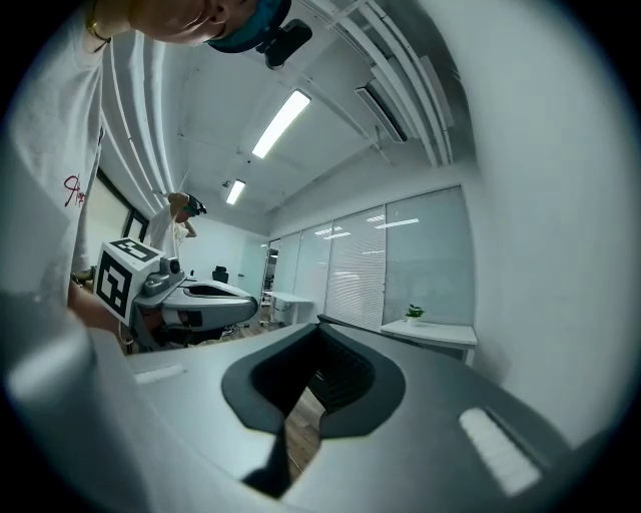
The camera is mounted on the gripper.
<question>What's the distance between the surface at [272, 300] and the distant small green potted plant located at [415, 312]? Roughly is fine.</question>
<answer>358cm</answer>
<question>What's the distance between the surface at [333, 213] and the surface at [350, 147]? Roughly is fine.</question>
<answer>142cm</answer>
<question>What's the distance between the surface at [438, 241] and the surface at [385, 152]? Roughly is fine.</question>
<answer>199cm</answer>
